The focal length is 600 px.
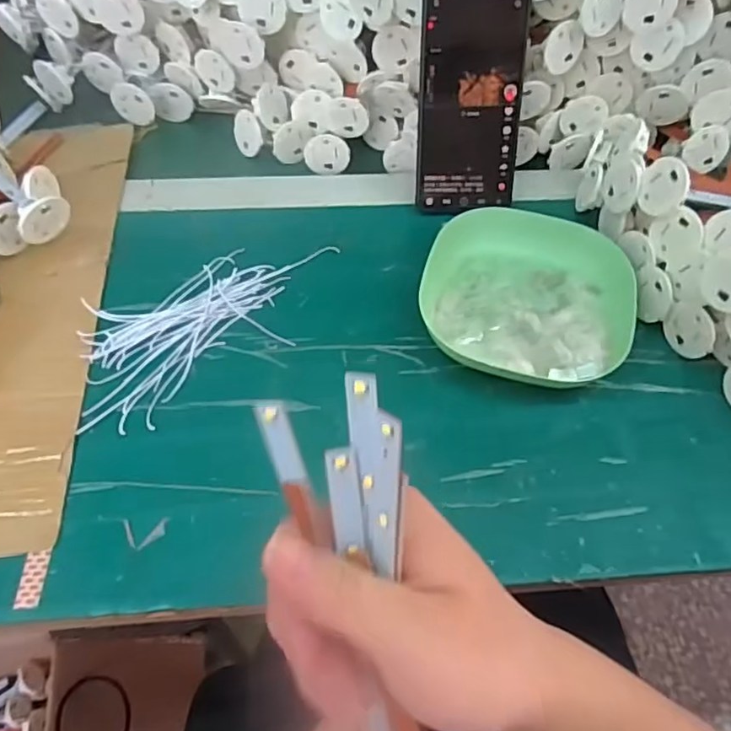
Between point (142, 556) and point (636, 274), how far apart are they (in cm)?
37.4

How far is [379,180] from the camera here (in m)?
0.514

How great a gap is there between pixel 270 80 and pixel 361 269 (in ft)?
0.688

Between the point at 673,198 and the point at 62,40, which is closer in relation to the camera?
the point at 673,198

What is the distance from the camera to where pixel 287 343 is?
41.3cm

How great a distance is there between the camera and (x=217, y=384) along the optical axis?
0.399 meters

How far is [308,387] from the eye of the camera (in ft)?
1.311

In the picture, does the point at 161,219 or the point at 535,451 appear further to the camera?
the point at 161,219

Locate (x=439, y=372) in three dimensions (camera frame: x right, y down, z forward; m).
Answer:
(0.050, 0.004, 0.402)

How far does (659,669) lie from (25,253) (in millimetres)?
1053

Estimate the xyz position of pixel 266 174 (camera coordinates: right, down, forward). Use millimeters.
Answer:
(-86, -168, 519)

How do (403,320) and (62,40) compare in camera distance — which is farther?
(62,40)

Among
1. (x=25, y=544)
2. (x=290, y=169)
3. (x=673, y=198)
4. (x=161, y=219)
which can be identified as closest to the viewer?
(x=25, y=544)

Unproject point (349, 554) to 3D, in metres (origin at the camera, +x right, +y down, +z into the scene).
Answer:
(-0.005, 0.062, 0.200)

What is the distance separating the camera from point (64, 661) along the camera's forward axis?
2.263ft

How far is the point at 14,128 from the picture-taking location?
523mm

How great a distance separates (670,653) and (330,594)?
3.354 feet

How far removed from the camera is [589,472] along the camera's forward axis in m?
0.371

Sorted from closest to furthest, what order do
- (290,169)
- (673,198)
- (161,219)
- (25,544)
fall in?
(25,544), (673,198), (161,219), (290,169)

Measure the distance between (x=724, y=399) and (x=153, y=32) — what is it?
1.768ft

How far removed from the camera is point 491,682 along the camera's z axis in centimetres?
20.0

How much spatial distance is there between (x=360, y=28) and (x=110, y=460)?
0.376 m

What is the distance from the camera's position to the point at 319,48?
1.645ft
